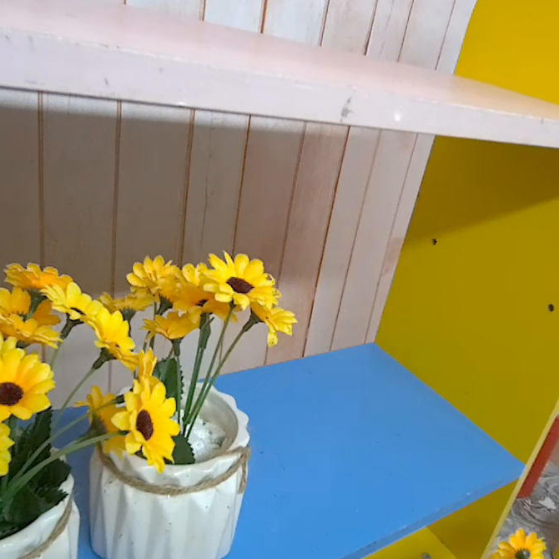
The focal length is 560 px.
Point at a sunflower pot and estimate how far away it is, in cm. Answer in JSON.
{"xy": [163, 519], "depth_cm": 29.4}
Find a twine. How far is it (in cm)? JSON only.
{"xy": [207, 485], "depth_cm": 29.6}
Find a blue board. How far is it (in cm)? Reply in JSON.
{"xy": [374, 460], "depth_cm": 44.5}
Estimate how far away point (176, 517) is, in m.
0.29
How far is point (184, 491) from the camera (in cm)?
29.0
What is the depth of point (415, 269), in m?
0.56
